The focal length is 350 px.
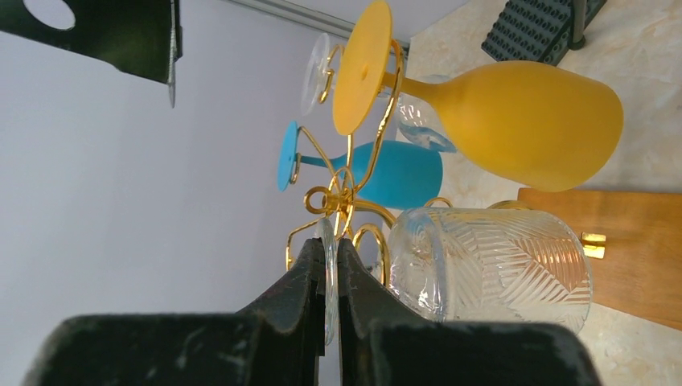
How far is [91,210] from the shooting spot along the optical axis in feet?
2.211

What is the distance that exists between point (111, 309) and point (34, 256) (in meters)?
0.168

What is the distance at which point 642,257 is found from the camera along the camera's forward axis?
0.330m

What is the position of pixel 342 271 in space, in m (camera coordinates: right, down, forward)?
(0.000, 0.023, 0.105)

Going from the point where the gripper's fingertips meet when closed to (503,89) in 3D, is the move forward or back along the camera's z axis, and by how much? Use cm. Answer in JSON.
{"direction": "forward", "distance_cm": 5.6}

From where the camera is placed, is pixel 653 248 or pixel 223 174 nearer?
pixel 653 248

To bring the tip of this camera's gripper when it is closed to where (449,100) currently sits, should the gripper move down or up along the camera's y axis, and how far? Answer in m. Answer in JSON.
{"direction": "up", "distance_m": 0.078}

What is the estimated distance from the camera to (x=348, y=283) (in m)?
0.093

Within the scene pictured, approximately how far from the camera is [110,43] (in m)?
0.199

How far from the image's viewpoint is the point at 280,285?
9.3 centimetres

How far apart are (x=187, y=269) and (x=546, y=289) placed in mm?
741

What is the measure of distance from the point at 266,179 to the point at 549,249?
696 mm

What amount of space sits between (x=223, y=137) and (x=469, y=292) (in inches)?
27.85

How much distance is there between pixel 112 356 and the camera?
0.031 meters

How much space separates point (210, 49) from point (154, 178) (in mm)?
295

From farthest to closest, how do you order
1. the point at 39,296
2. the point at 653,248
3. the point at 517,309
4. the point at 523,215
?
the point at 39,296 > the point at 653,248 > the point at 523,215 > the point at 517,309

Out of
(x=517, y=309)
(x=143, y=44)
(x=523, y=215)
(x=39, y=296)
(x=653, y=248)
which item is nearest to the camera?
(x=517, y=309)

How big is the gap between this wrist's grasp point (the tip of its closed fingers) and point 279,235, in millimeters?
681

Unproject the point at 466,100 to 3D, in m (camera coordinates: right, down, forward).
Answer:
(0.076, -0.057, 0.209)

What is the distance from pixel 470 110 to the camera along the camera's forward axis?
0.686 feet

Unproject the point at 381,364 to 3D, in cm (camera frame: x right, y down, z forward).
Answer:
(0.4, 1.6, 3.2)

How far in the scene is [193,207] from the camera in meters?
0.741

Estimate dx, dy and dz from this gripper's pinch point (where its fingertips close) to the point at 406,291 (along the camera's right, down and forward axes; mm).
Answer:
(33, 22, 4)

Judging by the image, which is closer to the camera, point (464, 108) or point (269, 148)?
point (464, 108)

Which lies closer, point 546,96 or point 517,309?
point 517,309

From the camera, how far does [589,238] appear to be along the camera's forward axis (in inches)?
14.84

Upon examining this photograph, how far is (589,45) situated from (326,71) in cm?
36.8
